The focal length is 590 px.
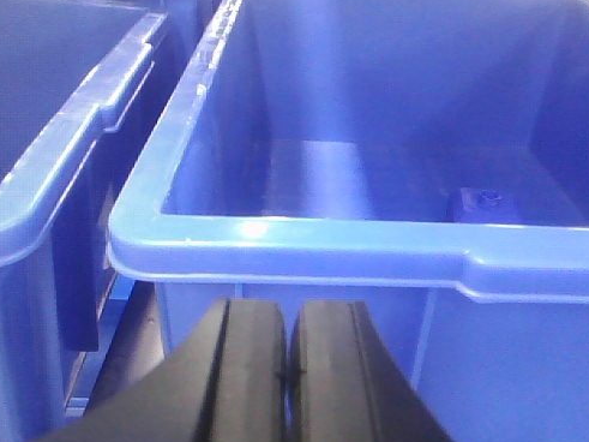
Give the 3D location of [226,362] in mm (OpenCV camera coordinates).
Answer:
(-11, 24, 100)

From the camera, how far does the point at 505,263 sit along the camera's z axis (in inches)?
7.59

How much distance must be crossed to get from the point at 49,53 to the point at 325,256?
39.5 centimetres

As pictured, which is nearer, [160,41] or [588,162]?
[160,41]

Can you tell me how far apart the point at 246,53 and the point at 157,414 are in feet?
1.623

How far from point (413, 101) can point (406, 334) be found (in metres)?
0.461

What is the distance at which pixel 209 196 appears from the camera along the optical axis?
0.321 metres

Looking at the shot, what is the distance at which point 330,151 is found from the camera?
2.107 feet

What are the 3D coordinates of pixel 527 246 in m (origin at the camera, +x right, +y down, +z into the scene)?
(0.077, 0.008, 0.200)

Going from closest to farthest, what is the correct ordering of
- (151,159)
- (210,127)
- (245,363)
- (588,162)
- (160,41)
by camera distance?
1. (245,363)
2. (151,159)
3. (210,127)
4. (160,41)
5. (588,162)

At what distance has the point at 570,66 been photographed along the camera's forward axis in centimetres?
57.9

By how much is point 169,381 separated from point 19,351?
181mm

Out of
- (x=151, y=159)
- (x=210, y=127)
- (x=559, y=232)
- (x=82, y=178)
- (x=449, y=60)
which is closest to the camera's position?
(x=559, y=232)

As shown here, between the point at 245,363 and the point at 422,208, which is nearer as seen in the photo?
the point at 245,363

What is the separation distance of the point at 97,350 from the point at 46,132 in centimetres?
13.1

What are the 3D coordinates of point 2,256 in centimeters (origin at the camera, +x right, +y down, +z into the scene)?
(-10.0, 1.2, 20.2)

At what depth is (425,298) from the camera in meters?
0.211

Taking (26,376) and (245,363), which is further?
(26,376)

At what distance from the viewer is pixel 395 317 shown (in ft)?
0.709

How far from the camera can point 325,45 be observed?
2.007 ft

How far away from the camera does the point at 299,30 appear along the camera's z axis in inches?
23.80

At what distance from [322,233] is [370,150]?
18.25 inches

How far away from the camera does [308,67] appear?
623mm
